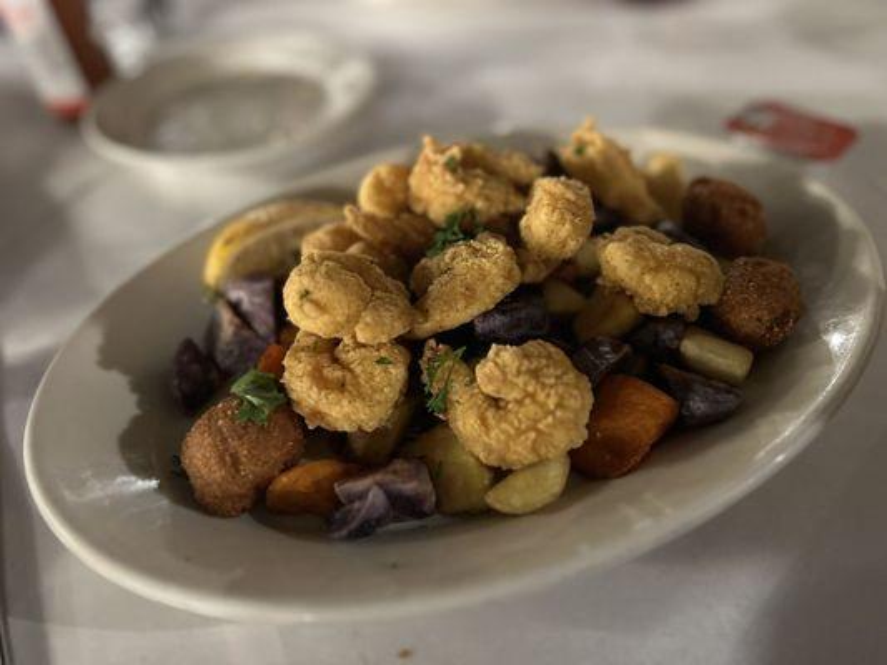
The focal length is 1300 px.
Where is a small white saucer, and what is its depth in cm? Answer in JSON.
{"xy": [232, 105], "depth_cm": 70.9}
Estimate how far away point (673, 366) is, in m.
0.454
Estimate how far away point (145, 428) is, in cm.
47.0
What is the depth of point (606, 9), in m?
0.799
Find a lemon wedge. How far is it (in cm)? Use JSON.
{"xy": [263, 240], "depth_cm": 51.6}
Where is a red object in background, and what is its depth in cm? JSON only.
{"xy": [792, 130], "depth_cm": 62.1}
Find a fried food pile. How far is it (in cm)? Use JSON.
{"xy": [478, 334], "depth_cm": 45.0}
